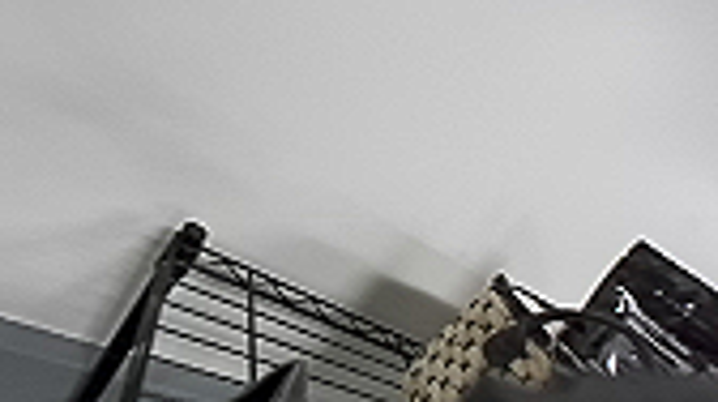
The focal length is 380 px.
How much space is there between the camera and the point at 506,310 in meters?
0.398

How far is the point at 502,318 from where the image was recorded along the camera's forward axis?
0.396 metres

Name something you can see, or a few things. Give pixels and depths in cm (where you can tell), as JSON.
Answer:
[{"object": "shelf post", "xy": [177, 258]}, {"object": "basket", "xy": [472, 348], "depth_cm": 40.8}]

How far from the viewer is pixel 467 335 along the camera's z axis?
1.375ft

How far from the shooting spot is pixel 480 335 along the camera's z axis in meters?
0.408
